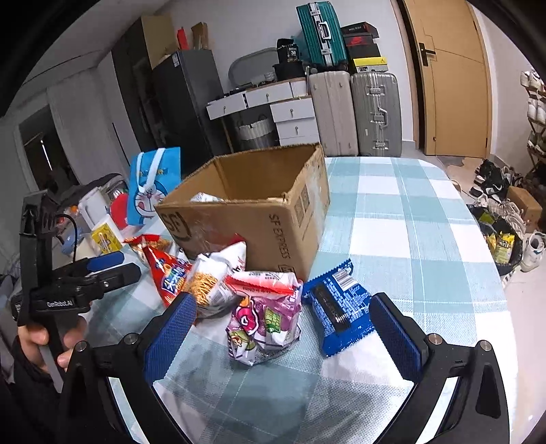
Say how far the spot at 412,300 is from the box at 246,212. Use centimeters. 17.6 centimeters
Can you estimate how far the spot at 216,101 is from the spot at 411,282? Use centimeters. 211.6 centimeters
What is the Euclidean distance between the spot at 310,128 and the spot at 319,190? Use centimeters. 161.3 centimeters
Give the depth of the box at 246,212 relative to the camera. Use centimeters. 17.3 centimeters
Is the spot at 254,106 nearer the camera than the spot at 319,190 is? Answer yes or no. No
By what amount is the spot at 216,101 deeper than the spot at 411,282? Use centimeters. 145.1 centimeters
